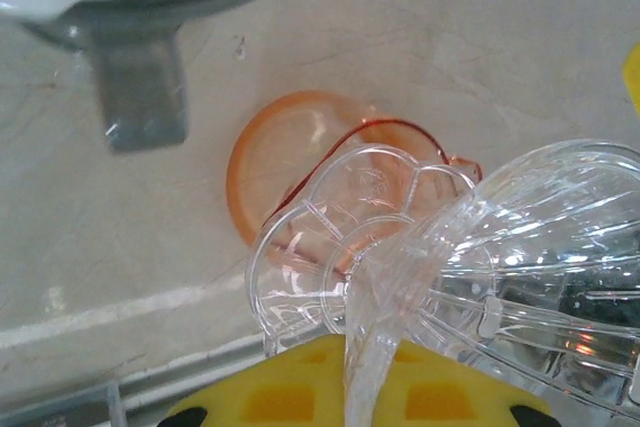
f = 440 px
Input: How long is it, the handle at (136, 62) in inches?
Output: around 2.3 inches
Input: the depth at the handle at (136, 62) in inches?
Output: around 8.3 inches
